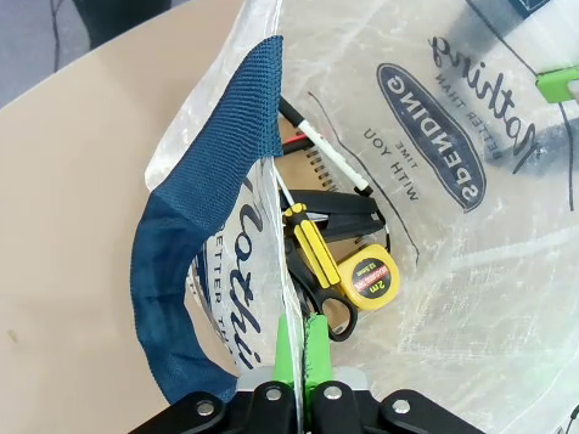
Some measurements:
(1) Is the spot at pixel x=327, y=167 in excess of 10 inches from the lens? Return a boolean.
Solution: True
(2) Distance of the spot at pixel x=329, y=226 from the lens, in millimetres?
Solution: 373 millimetres.
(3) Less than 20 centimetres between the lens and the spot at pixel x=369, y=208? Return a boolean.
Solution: False
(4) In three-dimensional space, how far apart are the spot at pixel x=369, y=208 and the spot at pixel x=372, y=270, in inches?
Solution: 2.2 inches.
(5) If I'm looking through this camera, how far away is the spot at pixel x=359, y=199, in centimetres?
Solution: 39.2 centimetres.
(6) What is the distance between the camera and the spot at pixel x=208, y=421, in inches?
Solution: 3.7 inches.
